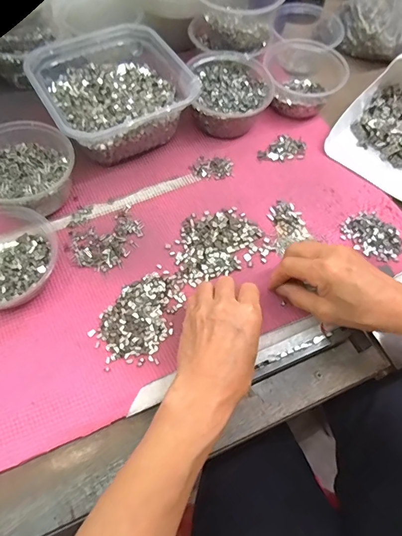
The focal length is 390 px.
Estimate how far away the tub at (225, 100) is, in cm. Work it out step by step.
Edge pixels: (230, 51), (230, 139)
True size ≈ 11.8 cm
Size in the image = 139 − 51 = 88 px
Depth = focal length × true size ÷ size in the image = 390 × 11.8 ÷ 88 = 52.3 cm
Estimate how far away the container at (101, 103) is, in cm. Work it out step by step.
Edge pixels: (86, 33), (156, 147)
True size ≈ 17.4 cm
Size in the image = √((156 − 86)² + (147 − 33)²) = 134 px
Depth = focal length × true size ÷ size in the image = 390 × 17.4 ÷ 134 = 50.6 cm
